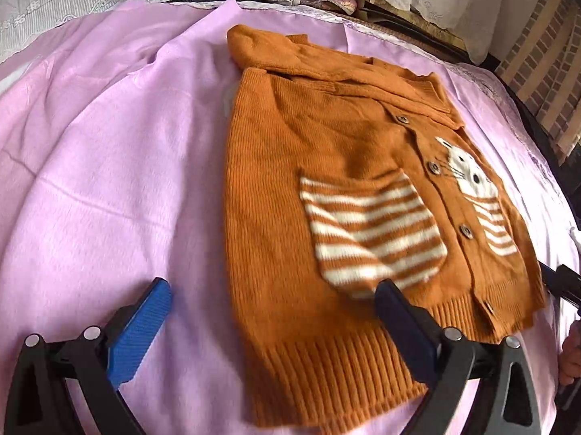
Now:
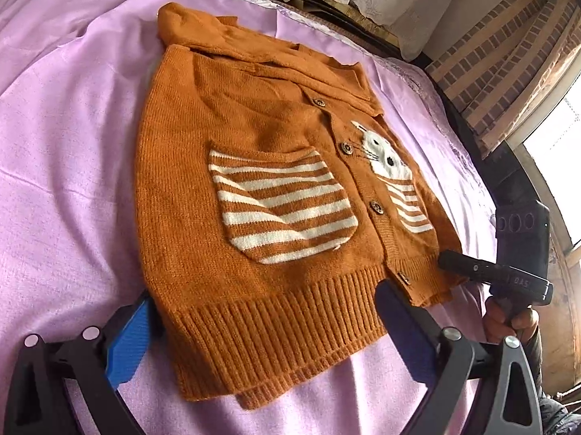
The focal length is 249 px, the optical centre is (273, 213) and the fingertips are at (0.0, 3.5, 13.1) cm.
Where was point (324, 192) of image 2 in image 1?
[413, 220]
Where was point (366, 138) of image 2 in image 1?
[451, 155]
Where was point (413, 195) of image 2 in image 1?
[499, 214]
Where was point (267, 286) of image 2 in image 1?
[356, 321]
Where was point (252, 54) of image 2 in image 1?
[330, 73]
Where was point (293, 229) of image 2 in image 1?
[383, 263]
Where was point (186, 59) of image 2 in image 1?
[264, 82]
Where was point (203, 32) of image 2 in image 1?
[276, 53]
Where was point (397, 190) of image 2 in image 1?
[484, 210]
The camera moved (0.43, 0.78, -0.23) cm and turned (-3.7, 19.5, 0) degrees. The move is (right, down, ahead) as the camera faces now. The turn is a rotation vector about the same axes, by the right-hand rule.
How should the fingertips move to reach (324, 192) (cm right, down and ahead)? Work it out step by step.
Match in image 1: (413, 220)
Lens distortion: too large to triangulate
Depth by eye ≈ 15.8 cm
Right of the camera = (x − centre x) × depth ÷ focal length = (324 − 273) × 15.8 ÷ 249 = 3.2 cm
Down from the camera = (y − centre y) × depth ÷ focal length = (192 − 213) × 15.8 ÷ 249 = -1.3 cm
Offset = (right, down, depth) − fingertips = (3.2, -1.3, 15.8) − (0.0, 3.5, 13.1) = (3.2, -4.8, 2.7) cm
Between the fingers? no
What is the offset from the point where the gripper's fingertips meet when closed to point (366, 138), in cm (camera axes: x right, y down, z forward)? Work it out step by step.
Match in image 1: (451, 155)
Lens distortion: too large to triangulate
Depth by eye ≈ 23.1 cm
Right of the camera ≈ 9.5 cm
Down from the camera ≈ -7.6 cm
Offset = (right, down, depth) − fingertips = (9.5, -7.6, 23.1) − (0.0, 3.5, 13.1) = (9.5, -11.1, 10.0) cm
Between the fingers? no
